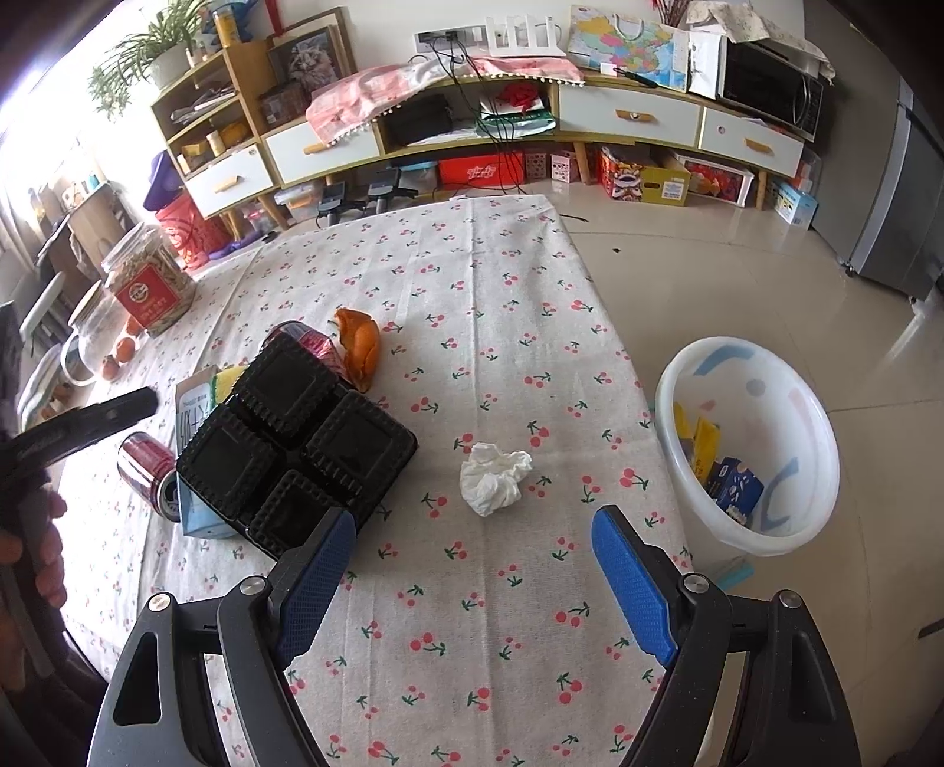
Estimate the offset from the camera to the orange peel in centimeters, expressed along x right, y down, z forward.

(-8.5, -5.0, 25.9)

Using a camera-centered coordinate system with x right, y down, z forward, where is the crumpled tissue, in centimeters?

(1.0, 3.4, 19.4)

